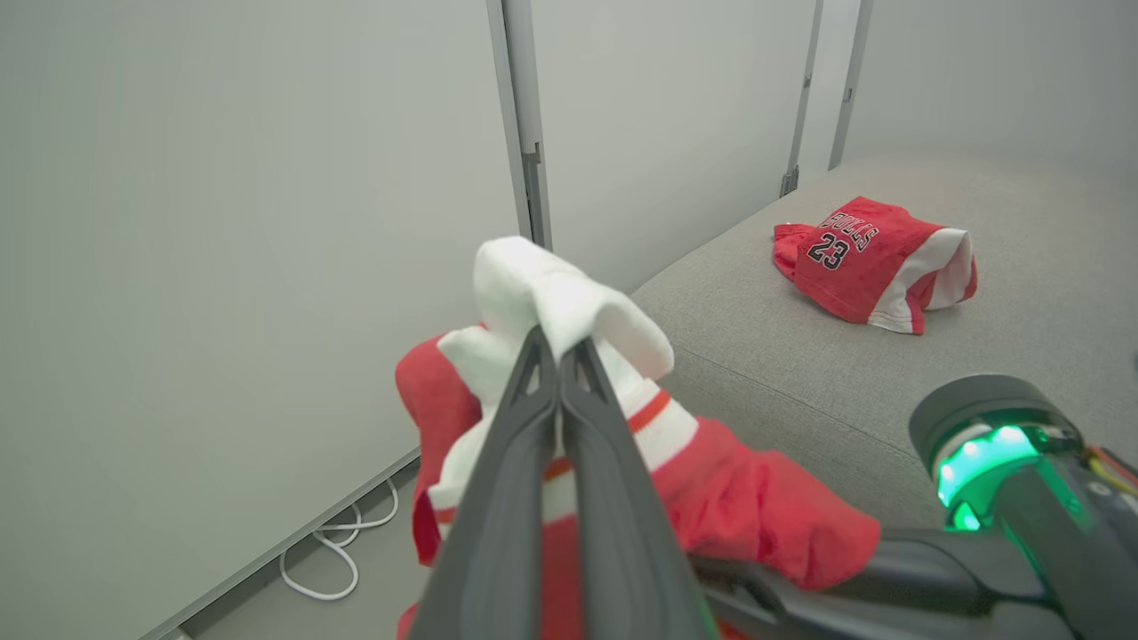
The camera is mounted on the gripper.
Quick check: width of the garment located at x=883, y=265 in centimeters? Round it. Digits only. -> 12
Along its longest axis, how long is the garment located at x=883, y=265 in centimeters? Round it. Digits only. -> 23
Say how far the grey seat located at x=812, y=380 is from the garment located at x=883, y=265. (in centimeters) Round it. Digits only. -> 13
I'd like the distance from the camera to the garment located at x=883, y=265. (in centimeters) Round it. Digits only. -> 41
